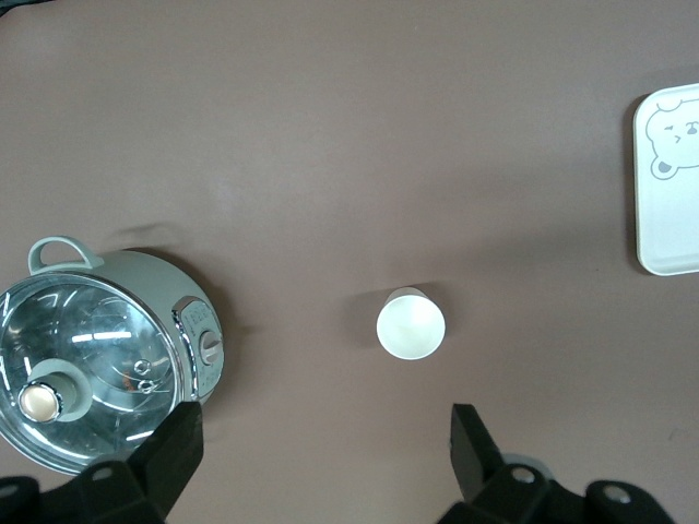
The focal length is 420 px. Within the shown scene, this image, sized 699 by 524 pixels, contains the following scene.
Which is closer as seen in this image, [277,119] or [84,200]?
[277,119]

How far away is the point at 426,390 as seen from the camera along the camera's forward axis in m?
0.58

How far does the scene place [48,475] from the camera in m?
0.65

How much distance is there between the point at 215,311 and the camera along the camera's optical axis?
0.58 metres

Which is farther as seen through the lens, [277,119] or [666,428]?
[666,428]

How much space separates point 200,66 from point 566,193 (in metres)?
0.48

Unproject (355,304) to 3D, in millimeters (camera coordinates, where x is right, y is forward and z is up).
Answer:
(3, 567, -50)

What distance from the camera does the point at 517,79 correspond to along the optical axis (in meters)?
0.50

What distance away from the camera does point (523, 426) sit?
1.911ft

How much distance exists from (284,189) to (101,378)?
0.33 m

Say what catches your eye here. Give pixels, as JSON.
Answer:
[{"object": "glass lid", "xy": [99, 366]}]

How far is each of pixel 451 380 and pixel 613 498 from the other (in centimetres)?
49.9

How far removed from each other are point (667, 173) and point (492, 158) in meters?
0.21

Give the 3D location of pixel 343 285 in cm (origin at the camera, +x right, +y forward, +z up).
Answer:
(-1.3, 56.3, -2.5)

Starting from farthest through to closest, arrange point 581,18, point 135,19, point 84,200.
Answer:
point 84,200 → point 135,19 → point 581,18

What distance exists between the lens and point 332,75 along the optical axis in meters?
0.51

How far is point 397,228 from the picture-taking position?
0.54m

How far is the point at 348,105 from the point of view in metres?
0.52
